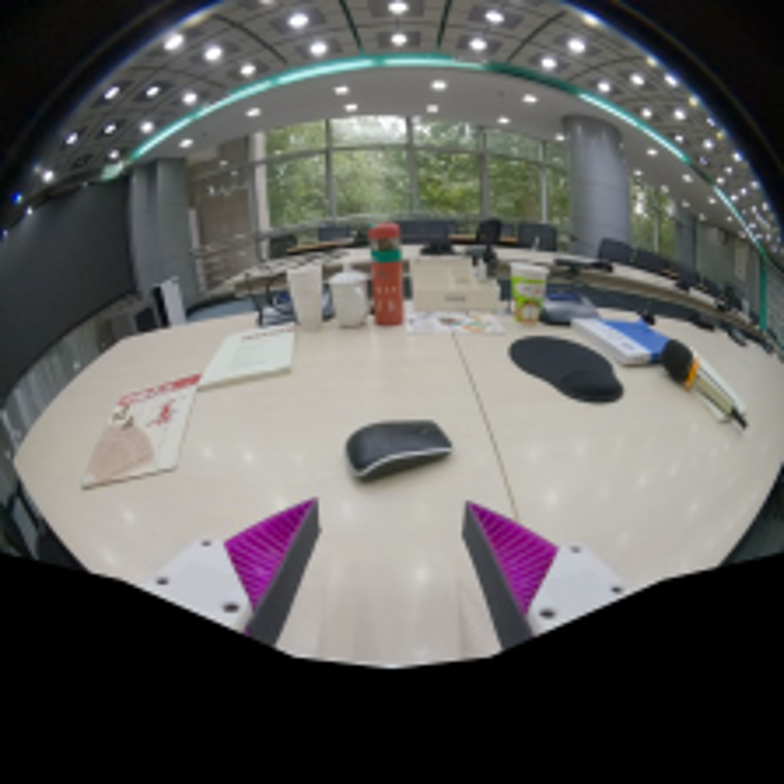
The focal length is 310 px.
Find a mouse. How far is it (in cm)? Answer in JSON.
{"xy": [376, 449], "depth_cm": 29.3}
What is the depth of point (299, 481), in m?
0.292
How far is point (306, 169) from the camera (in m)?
4.042
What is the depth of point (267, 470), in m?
0.305
